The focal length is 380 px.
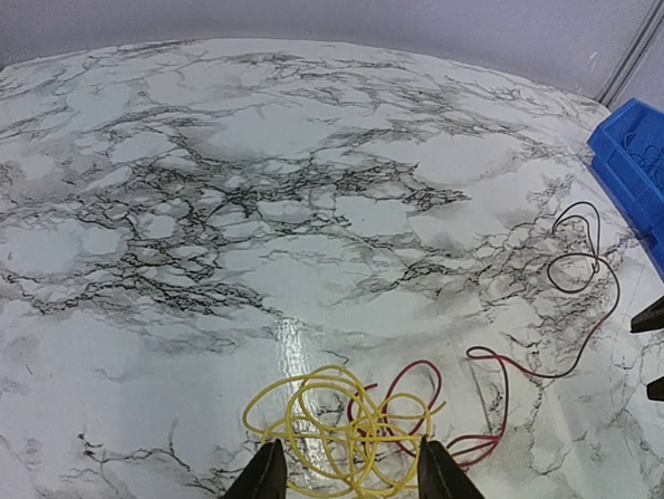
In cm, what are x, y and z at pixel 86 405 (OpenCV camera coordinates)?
(-13.6, 8.3, 16.4)

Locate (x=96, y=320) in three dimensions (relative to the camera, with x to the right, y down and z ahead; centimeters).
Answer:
(-14.3, 4.1, 19.5)

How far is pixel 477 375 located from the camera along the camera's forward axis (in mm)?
216

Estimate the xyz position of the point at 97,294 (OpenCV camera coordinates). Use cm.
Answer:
(-14.8, 2.7, 20.5)

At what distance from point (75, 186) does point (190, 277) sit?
138 mm

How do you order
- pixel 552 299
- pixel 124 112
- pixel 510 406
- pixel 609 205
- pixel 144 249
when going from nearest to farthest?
pixel 510 406
pixel 144 249
pixel 552 299
pixel 124 112
pixel 609 205

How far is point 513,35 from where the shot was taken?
0.54m

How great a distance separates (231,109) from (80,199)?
0.17 m

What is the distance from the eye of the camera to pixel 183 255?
234mm

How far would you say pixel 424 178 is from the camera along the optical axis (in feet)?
1.06

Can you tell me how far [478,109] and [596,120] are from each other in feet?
1.09

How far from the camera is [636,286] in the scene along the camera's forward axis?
0.980ft

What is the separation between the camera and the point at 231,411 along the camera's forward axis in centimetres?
18.1

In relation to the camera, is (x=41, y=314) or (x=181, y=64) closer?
(x=41, y=314)

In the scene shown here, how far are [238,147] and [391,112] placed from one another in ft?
0.57

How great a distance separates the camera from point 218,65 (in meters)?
0.40

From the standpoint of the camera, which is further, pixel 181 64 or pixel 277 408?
pixel 181 64

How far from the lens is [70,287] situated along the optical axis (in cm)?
20.4

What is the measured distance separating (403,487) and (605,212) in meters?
0.39

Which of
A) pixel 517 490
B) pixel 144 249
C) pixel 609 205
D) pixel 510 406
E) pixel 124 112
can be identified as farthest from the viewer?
pixel 609 205

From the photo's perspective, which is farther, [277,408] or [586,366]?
[586,366]

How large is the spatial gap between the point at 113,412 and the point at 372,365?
0.15m

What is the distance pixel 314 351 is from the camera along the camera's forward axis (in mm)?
211
